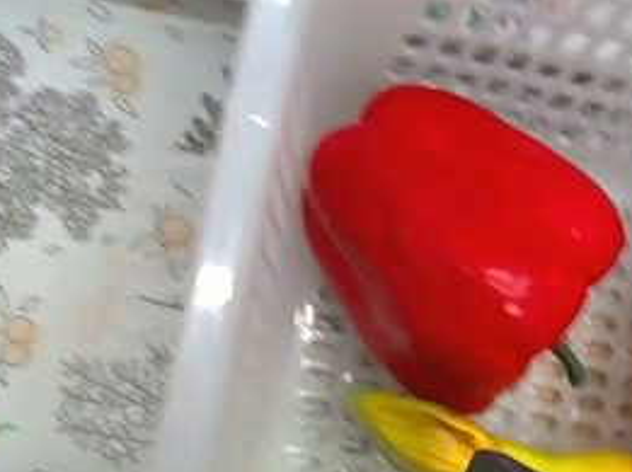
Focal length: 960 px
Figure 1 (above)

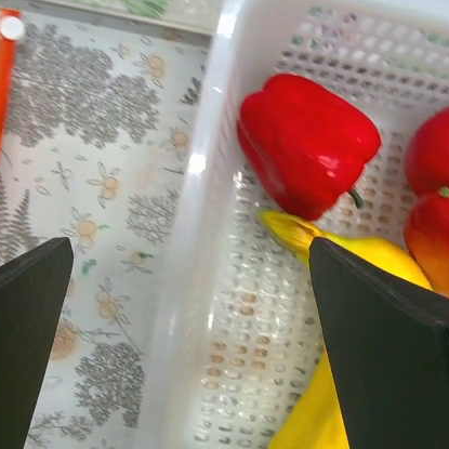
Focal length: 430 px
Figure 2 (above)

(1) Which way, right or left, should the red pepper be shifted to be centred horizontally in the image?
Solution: left
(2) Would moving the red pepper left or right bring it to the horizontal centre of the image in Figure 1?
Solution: left
